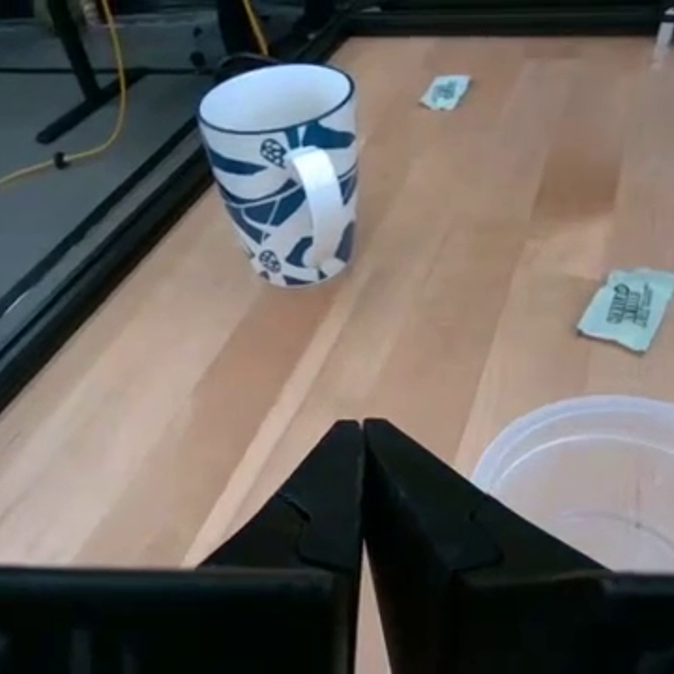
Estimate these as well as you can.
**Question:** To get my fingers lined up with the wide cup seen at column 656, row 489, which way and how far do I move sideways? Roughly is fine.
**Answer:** The lateral move that lines the hand up with the wide cup seen at column 656, row 489 is 13cm to the right.

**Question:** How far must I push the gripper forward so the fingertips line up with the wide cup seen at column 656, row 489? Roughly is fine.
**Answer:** The forward distance from the fingertips along the gripper's axis to the wide cup seen at column 656, row 489 is 10cm.

